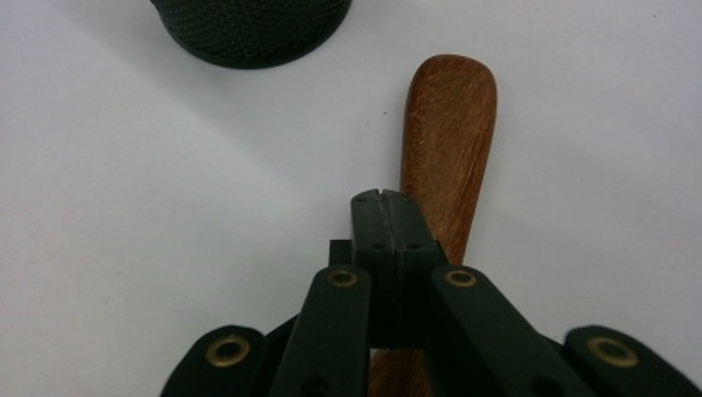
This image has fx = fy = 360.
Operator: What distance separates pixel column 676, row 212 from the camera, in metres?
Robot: 0.126 metres.
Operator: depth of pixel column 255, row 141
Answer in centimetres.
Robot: 13.6 centimetres.
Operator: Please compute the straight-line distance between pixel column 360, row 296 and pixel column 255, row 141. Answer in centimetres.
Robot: 8.9 centimetres.
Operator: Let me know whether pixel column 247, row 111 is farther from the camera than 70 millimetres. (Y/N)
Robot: Y.
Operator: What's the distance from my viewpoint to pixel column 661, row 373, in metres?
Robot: 0.050 metres.
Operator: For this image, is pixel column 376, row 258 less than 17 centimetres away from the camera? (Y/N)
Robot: Y.
